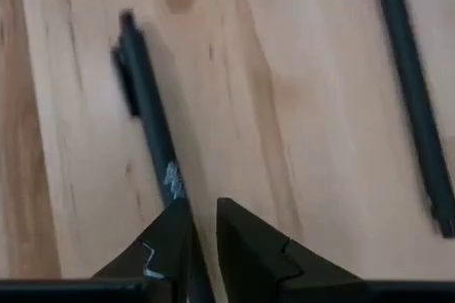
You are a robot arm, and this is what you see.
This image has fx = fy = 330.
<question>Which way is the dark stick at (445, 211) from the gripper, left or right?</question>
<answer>right</answer>
